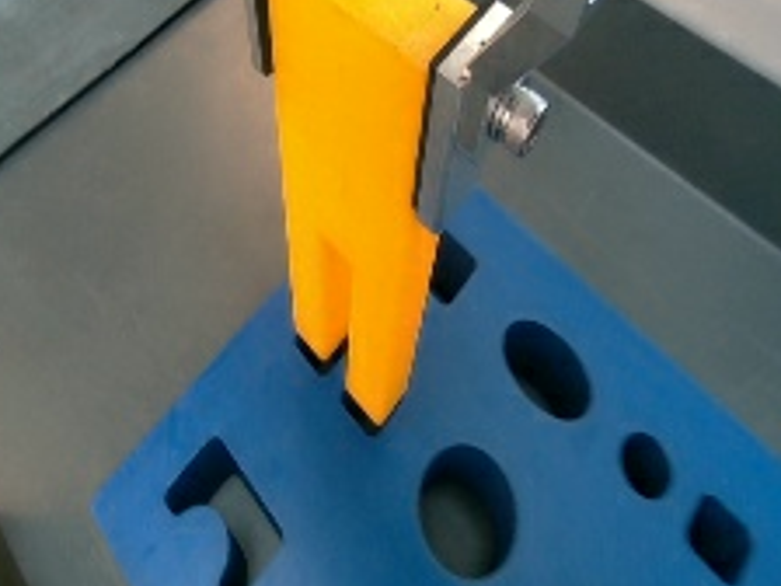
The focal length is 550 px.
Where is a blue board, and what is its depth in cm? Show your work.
Location: (618, 504)
Edge pixels: (151, 434), (747, 434)
Size in pixels = 747 - 151 = 596 px
True size ≈ 27.0 cm
Depth = focal length · true size / size in pixels = 550 · 27.0 / 596 = 24.9 cm
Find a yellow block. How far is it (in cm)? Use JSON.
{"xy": [357, 26], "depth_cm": 11.7}
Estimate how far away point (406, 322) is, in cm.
17.4
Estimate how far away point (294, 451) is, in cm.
24.6
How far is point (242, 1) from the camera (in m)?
0.461
